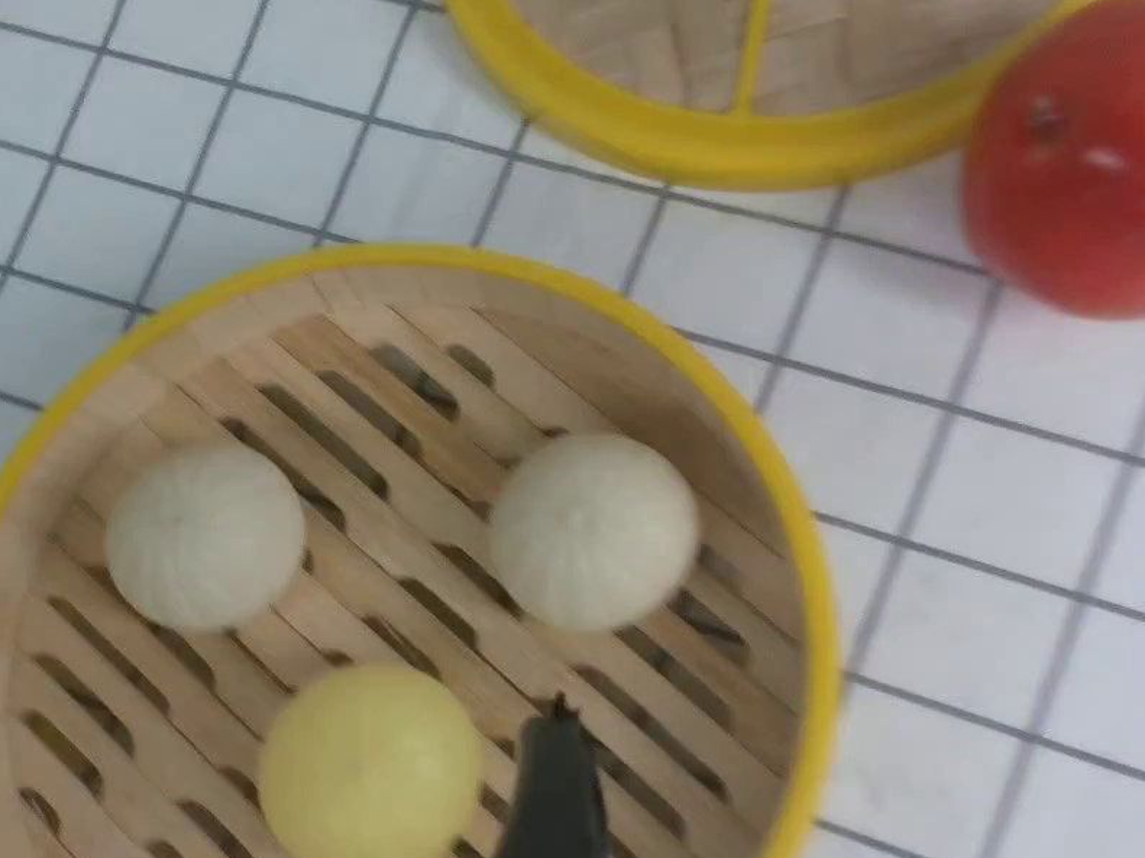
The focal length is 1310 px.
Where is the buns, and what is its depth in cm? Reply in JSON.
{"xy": [207, 536], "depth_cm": 32.2}
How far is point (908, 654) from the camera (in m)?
0.349
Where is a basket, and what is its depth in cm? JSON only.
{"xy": [804, 647], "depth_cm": 31.2}
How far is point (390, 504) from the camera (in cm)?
35.4
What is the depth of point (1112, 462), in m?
0.347
